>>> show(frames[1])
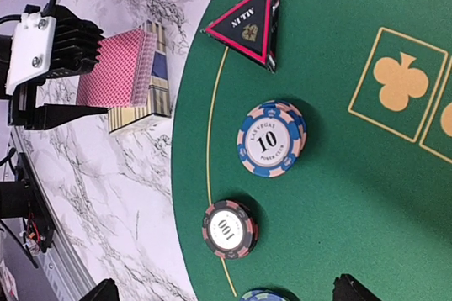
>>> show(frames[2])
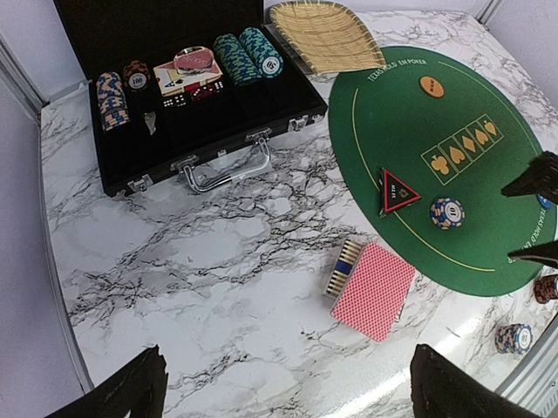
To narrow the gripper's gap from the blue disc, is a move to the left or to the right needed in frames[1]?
right

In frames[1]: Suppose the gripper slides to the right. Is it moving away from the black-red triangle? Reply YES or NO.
NO.

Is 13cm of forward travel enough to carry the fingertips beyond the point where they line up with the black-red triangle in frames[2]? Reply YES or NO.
NO.

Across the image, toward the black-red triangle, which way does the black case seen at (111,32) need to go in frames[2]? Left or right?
right

